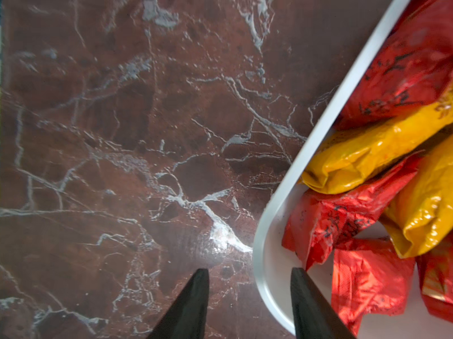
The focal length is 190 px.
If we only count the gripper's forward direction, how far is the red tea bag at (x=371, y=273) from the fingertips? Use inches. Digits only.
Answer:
0.2
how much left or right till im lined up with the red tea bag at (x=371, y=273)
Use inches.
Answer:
right: 2.6
